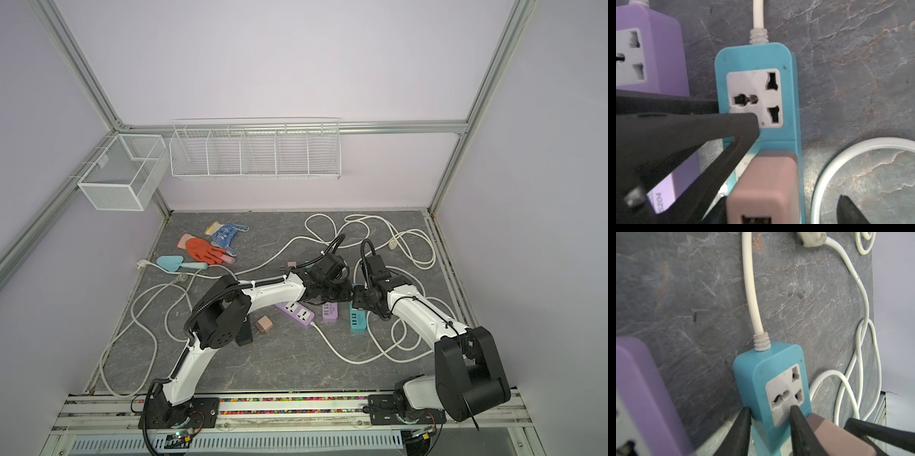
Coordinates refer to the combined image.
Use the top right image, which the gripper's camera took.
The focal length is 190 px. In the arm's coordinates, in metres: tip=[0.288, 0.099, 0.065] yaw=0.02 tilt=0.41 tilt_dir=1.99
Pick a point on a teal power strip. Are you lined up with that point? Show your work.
Teal power strip: pixel (754, 58)
Going straight down, the gripper lands at: (781, 207)
Offset right in the image: about -0.020 m
Offset up in the image: about 0.072 m
Image right, in the arm's axes = (cos(yaw), sin(yaw)) = (cos(0.02), sin(0.02)) = (1.000, 0.020)
Image up, in the arm's axes = (-sin(yaw), cos(yaw)) = (-0.020, 1.000)
Move = offset right * image right + offset up * image up = -0.020 * (1.000, 0.020) + 0.072 * (-0.020, 1.000) = (-0.021, 0.072) m
Target = tip + move = (0.288, 0.099) + (-0.021, 0.072) = (0.267, 0.171) m
Distance to move = sqrt((-0.021)^2 + 0.072^2) = 0.075 m
Lined up (within 0.02 m)? 0.075 >= 0.02, so no
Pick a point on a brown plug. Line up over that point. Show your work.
Brown plug: pixel (762, 199)
Going straight down, the gripper lands at: (781, 207)
Offset right in the image: about -0.004 m
Offset up in the image: about 0.016 m
Image right, in the arm's axes = (cos(yaw), sin(yaw)) = (cos(0.02), sin(0.02)) = (1.000, 0.020)
Image up, in the arm's axes = (-sin(yaw), cos(yaw)) = (-0.020, 1.000)
Move = offset right * image right + offset up * image up = -0.004 * (1.000, 0.020) + 0.016 * (-0.020, 1.000) = (-0.004, 0.016) m
Target = tip + move = (0.288, 0.099) + (-0.004, 0.016) = (0.284, 0.115) m
Distance to move = sqrt((-0.004)^2 + 0.016^2) = 0.016 m
Lined up already (within 0.02 m)? 0.016 < 0.02, so yes
